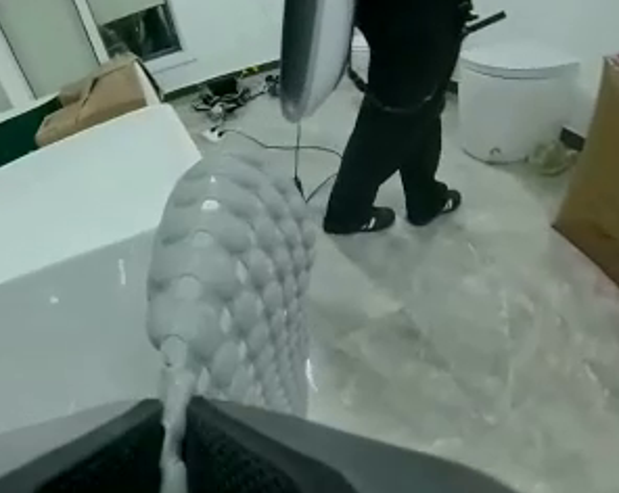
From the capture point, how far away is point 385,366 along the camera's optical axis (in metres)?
0.879

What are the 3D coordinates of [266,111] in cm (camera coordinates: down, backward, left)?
(-102.0, -232.2, 27.4)

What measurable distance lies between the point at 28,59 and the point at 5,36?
13.04 inches

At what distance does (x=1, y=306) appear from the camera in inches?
13.80

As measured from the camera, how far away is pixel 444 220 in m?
1.318

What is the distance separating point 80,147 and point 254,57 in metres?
2.819

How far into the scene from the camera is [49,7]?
182.5 cm

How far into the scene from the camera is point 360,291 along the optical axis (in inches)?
42.10

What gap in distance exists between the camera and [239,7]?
267.4 centimetres

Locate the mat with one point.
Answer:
(231,270)

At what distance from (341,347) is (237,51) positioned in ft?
10.180

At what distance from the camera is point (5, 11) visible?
1583 mm

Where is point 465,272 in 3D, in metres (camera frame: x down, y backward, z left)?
(0.084, -1.119, -0.529)

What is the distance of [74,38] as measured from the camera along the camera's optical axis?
2124 millimetres

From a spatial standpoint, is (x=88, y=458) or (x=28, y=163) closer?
(x=88, y=458)

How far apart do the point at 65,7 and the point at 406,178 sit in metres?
3.258

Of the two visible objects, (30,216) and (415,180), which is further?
(415,180)

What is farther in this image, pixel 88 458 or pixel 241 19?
pixel 241 19
